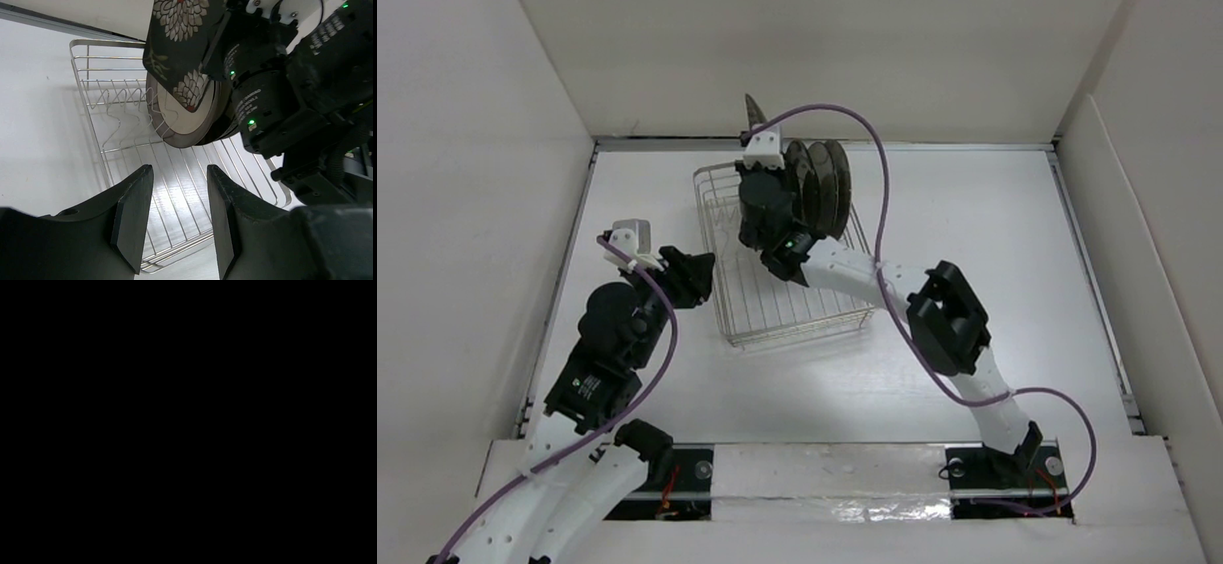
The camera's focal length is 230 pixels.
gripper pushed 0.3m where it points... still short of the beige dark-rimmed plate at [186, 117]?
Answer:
No.
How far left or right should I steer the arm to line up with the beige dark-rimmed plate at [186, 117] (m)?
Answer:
0.004 to the right
